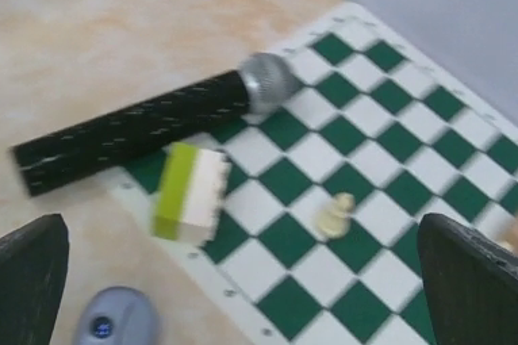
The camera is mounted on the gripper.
- Using a camera-centered coordinate system with x right, y forward, z up, where is the black microphone, in cm?
= -8.4, 43.7, 1.0
- Report the vector from the camera to the pale pawn as three numbers in cm, with axes x right, y forward, z up.
= 6.0, 43.8, -5.0
